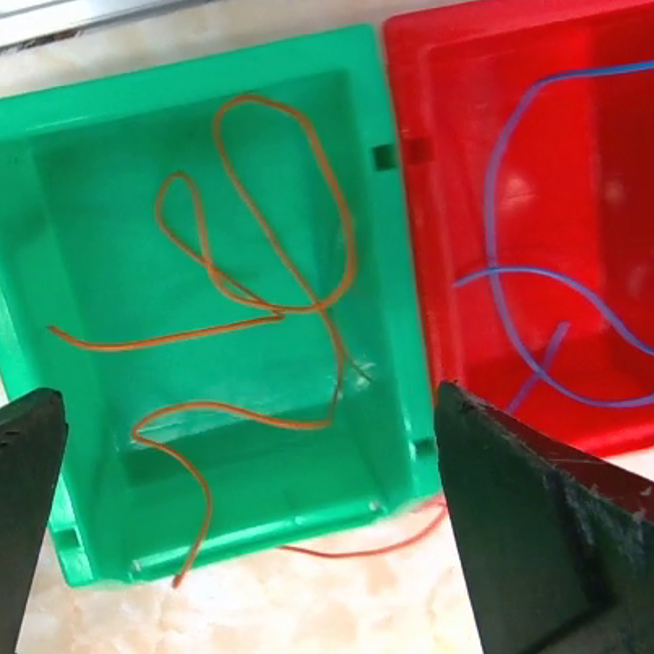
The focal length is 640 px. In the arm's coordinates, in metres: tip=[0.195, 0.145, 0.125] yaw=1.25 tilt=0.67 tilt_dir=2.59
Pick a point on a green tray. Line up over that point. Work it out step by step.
Green tray: pixel (47, 177)
Spot straight below the gripper: (200, 309)
Error right in the image ≈ -0.055 m
Error up in the image ≈ 0.052 m
Image right, in the arm's axes = (cos(yaw), sin(yaw)) = (cos(1.25), sin(1.25)) = (0.315, 0.949)
Image up, in the arm's axes = (-sin(yaw), cos(yaw)) = (-0.949, 0.315)
Move = error right × image right + error up × image up = -0.055 × (0.315, 0.949) + 0.052 × (-0.949, 0.315) = (-0.067, -0.036) m
New position = tip + move = (0.195, 0.145) + (-0.067, -0.036) = (0.128, 0.109) m
Distance to move = √((-0.067)² + (-0.036)²) = 0.076 m
Already lined up (within 0.02 m)? 0.076 ≥ 0.02, so no
